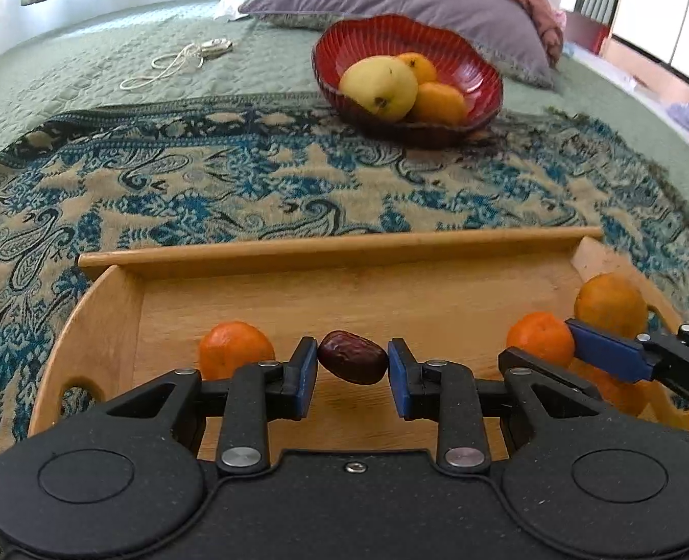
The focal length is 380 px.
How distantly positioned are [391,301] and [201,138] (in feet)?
0.789

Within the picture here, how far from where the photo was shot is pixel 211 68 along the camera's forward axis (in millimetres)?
474

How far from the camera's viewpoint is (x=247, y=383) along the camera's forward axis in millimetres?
91

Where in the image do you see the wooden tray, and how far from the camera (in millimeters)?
(337,252), 217 millimeters

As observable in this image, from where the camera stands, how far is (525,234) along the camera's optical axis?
9.58 inches

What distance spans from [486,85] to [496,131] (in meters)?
0.056

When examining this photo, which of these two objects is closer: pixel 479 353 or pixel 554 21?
pixel 479 353

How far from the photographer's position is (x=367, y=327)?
203 millimetres

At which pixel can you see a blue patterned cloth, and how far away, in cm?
(204, 188), 27.1 cm

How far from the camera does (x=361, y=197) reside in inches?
11.15

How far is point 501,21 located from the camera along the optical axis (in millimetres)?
587

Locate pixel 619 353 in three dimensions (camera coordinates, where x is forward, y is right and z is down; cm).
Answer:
(14.0, 12.6, 3.6)

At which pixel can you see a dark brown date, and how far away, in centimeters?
(352, 364), 14.4 centimeters

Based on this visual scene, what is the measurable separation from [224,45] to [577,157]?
1.868 feet

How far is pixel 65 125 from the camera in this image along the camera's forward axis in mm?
313

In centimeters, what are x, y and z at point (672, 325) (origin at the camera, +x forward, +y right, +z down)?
(18.3, 21.9, 3.5)

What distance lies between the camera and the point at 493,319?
0.699 feet

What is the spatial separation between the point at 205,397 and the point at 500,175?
0.329 m

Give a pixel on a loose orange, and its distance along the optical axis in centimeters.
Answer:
(235, 349), 15.3 centimeters

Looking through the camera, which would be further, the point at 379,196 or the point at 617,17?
the point at 617,17

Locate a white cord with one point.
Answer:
(179, 60)
